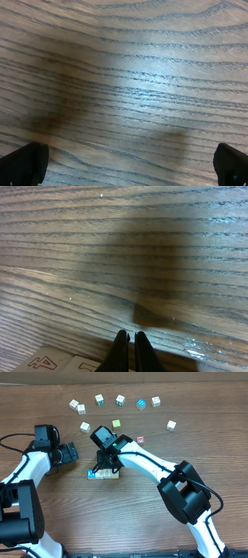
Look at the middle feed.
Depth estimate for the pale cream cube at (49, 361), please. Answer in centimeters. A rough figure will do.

About 12 cm.

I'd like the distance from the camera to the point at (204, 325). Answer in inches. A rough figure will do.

Approximately 4 in.

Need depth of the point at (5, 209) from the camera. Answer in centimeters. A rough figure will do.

I'd say 12 cm.

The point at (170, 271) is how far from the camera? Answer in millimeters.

Roughly 98 mm from the viewpoint.

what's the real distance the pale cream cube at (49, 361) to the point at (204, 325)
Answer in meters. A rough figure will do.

My estimate is 0.11 m.

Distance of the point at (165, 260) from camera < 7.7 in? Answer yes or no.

yes

